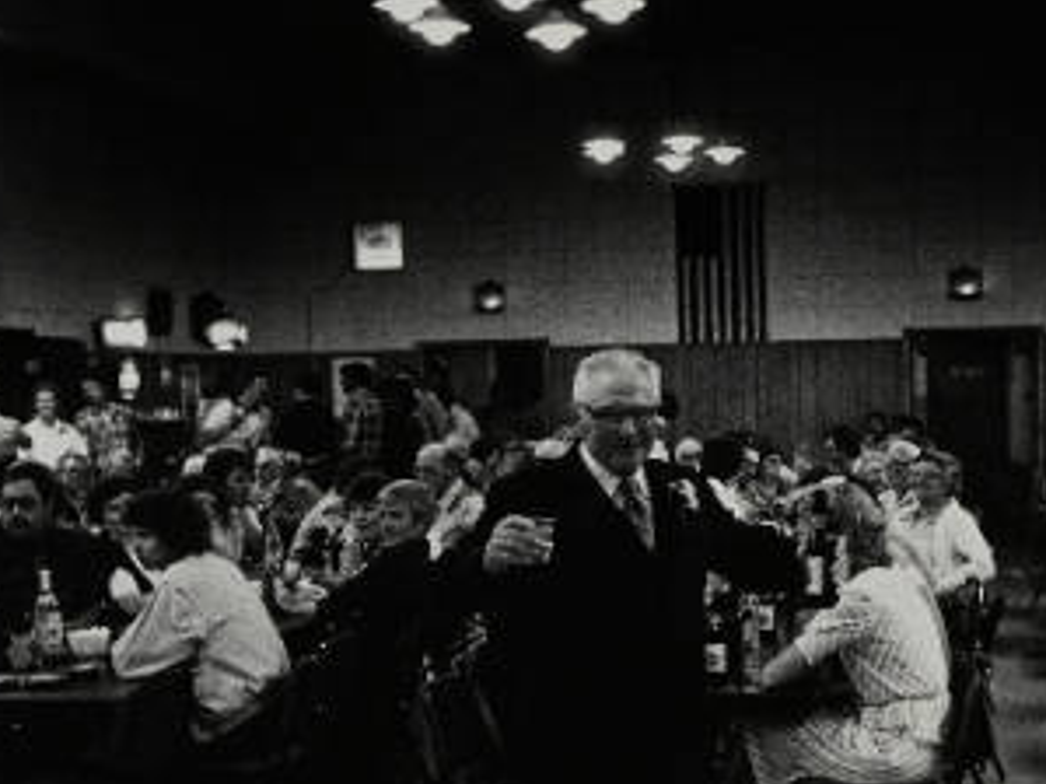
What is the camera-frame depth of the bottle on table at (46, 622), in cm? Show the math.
Opposite edges: (44, 569), (50, 663)
Actual span across the view ≈ 30.4 cm
Span in the image = √((50 - 44)² + (663 - 569)²) = 94 px
Focal length ≈ 1760 px
Depth = focal length · actual span / span in the image = 1760 · 30.4 / 94 = 569.2 cm
